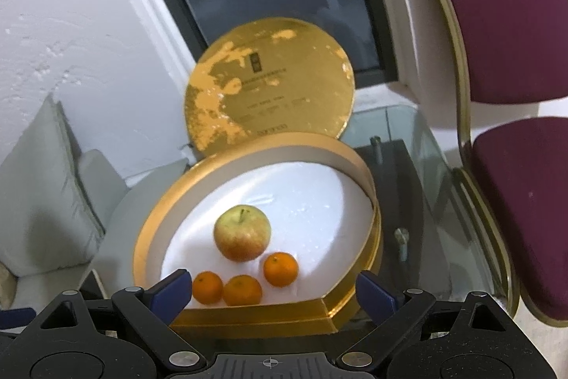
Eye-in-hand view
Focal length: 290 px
1. Is the apple's width under 44 mm? Answer yes or no.
No.
2. Along the viewing direction, how far away is the apple (millimetres)? Leave out the unit.
374
3. From the round gold-rimmed box near (323, 315), how far is the gold lid near (272, 75) (millimetres)? Leave out the unit.
469
